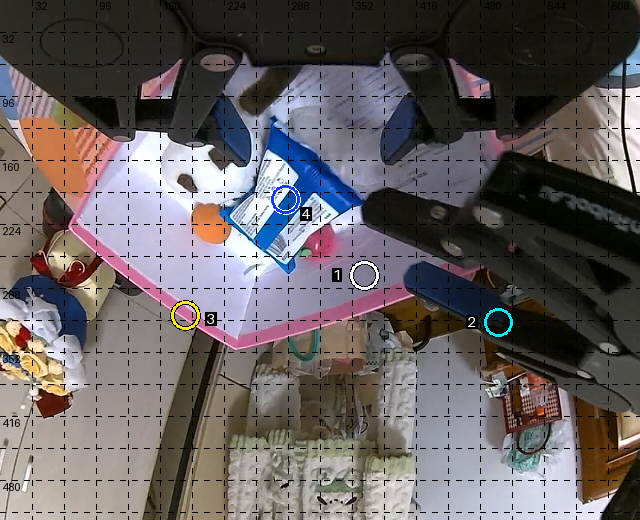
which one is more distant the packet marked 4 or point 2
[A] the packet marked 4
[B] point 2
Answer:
A
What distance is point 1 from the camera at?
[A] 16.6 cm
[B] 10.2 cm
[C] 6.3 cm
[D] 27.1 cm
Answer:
D
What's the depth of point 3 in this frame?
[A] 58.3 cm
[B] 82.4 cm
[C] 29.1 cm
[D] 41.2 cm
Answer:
C
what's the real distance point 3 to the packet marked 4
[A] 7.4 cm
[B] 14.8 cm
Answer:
B
